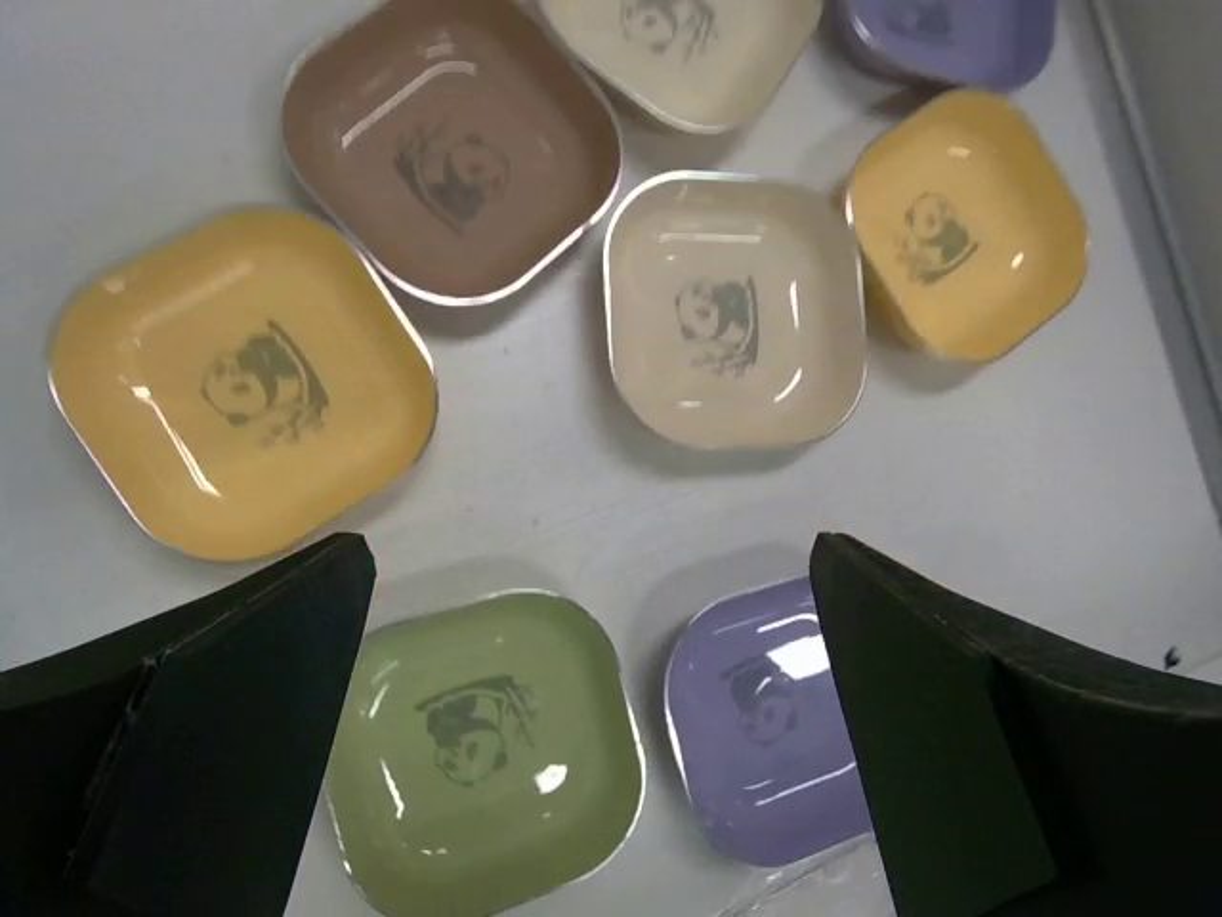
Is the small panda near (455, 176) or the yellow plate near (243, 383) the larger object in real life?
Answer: The yellow plate
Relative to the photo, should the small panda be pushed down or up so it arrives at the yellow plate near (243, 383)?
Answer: Down
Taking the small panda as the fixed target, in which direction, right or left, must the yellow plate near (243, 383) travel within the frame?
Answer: Right
